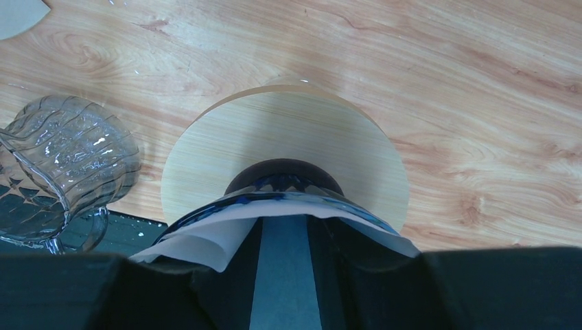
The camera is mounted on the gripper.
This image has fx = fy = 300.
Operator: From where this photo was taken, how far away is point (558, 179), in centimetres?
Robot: 30.2
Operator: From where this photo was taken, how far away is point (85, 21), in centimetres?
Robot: 23.6
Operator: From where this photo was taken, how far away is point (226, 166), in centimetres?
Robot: 13.2
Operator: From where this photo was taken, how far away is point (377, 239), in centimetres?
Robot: 8.2
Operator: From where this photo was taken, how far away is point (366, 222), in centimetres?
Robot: 8.1
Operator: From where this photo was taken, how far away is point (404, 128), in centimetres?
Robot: 27.7
